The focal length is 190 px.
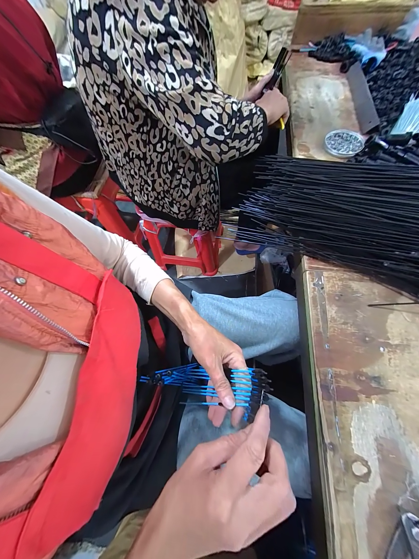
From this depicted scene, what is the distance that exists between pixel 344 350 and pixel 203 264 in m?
0.843

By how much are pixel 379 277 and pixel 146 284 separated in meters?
0.413

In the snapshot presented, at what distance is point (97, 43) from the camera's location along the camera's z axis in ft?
1.183

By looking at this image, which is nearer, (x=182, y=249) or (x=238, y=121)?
(x=238, y=121)

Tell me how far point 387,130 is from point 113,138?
702 millimetres

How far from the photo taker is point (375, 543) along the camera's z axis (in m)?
0.217

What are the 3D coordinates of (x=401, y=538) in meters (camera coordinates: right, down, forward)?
(0.214, 0.289, 0.211)

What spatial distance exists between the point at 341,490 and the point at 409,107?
778mm

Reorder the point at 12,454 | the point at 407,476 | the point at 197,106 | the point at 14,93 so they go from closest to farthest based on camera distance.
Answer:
1. the point at 12,454
2. the point at 407,476
3. the point at 197,106
4. the point at 14,93

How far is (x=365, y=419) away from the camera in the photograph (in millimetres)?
261

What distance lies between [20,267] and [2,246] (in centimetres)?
2.0

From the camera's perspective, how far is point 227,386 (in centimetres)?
25.4

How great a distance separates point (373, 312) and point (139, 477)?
48.0cm

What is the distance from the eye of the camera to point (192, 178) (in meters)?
0.584

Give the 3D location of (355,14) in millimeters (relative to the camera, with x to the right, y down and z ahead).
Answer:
(457, -832, 593)

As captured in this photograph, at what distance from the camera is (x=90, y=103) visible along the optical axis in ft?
1.523

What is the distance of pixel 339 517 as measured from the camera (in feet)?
0.736

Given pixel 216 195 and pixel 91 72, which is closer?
pixel 91 72

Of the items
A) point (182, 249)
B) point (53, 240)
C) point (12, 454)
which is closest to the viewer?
point (12, 454)

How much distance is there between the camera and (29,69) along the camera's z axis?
533 millimetres

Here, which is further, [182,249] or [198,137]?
[182,249]

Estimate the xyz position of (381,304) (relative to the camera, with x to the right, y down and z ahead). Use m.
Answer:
(0.290, 0.042, 0.319)

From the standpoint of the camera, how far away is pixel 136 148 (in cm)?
52.4
